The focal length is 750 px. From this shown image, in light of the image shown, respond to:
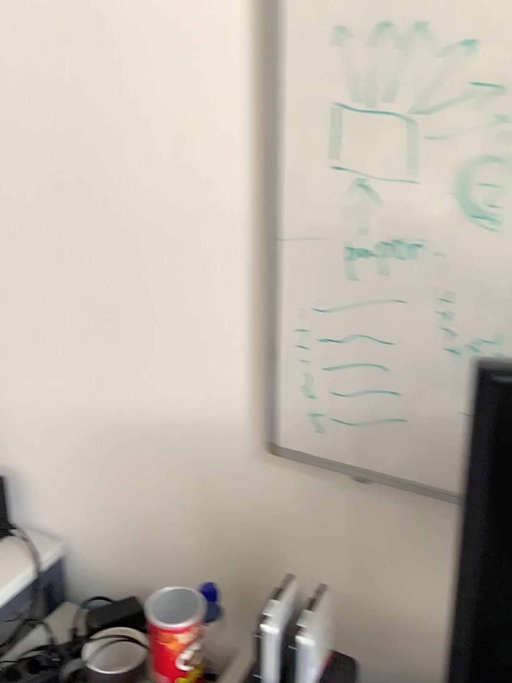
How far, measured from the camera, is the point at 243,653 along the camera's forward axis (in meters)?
1.18

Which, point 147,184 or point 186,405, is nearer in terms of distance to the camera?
point 147,184

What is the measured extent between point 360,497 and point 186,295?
1.28ft

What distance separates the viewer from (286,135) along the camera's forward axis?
95 centimetres

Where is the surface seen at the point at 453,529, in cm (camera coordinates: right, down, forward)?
(26, 25, 103)

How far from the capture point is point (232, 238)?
3.48ft

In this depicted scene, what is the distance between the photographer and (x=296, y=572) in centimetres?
121

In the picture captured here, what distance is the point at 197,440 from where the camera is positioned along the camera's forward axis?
3.99ft

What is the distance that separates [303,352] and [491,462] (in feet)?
1.35

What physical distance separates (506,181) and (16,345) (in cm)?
89

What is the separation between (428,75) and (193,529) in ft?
2.68

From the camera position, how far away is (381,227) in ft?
3.07

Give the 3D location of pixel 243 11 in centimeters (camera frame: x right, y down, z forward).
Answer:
(-2, -42, 94)

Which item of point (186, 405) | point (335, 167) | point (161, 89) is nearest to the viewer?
point (335, 167)

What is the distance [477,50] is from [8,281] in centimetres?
86

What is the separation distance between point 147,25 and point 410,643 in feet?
3.15

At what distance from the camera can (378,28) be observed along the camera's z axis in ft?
2.80

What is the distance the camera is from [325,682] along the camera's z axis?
99 centimetres

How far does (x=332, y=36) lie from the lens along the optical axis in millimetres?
882

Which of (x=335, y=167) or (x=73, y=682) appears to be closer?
(x=335, y=167)

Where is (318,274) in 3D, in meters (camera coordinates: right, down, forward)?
(0.08, -0.09, 1.00)

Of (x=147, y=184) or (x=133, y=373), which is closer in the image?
(x=147, y=184)

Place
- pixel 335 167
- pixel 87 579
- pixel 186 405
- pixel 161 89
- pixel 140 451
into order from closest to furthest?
pixel 335 167 < pixel 161 89 < pixel 186 405 < pixel 140 451 < pixel 87 579
